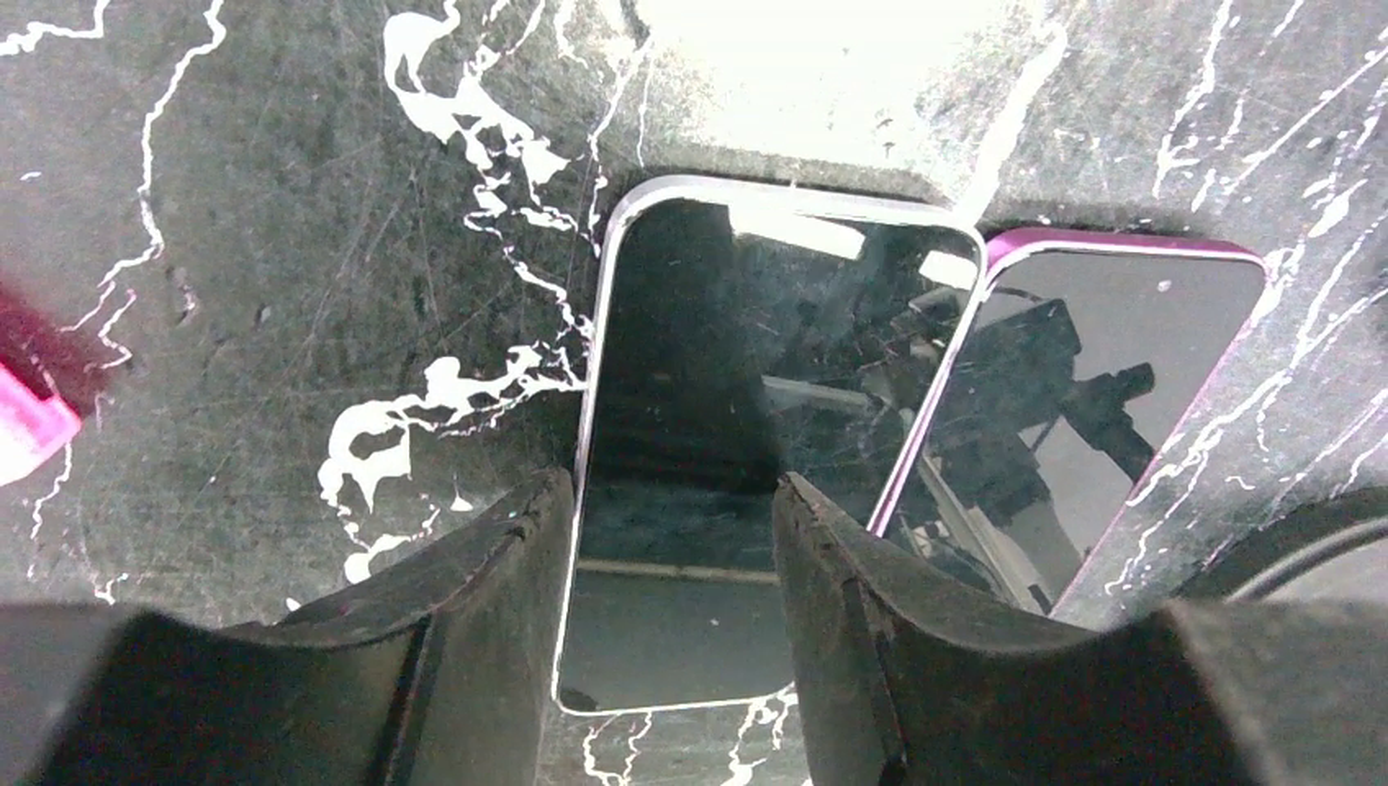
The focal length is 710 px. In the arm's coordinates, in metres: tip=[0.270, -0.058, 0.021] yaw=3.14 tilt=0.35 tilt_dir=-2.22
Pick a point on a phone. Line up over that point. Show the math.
Phone: pixel (783, 293)
Spot straight below the gripper: (668, 480)
Offset right in the image: about 0.021 m
Offset up in the image: about 0.042 m
Image right, in the arm's axes = (cos(yaw), sin(yaw)) = (cos(3.14), sin(3.14)) = (-1.000, 0.002)
Image up, in the arm's axes = (-sin(yaw), cos(yaw)) = (-0.002, -1.000)
Move = offset right * image right + offset up * image up = 0.021 * (-1.000, 0.002) + 0.042 * (-0.002, -1.000) = (-0.021, -0.042) m
Goal = tip + move = (0.270, -0.058) + (-0.021, -0.042) = (0.249, -0.100) m
Distance to move = sqrt((-0.021)^2 + (-0.042)^2) = 0.047 m
Lined up already (within 0.02 m)? 0.047 >= 0.02, so no
